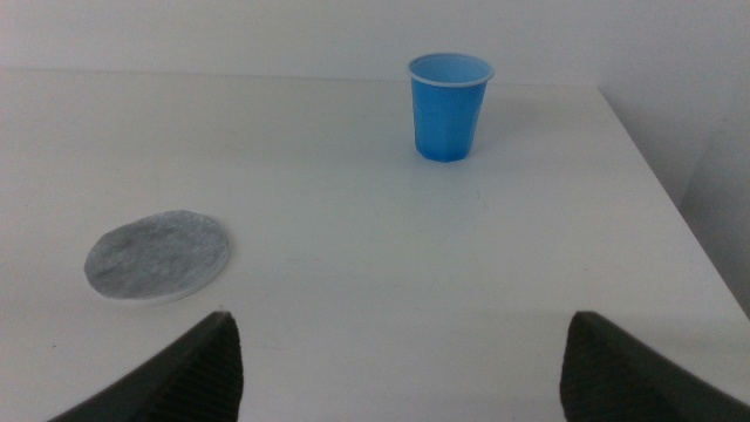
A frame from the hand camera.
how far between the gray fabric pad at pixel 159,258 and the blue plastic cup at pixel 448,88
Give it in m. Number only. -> 0.245
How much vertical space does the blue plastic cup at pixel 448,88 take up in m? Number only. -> 0.078
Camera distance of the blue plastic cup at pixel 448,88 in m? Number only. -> 0.412
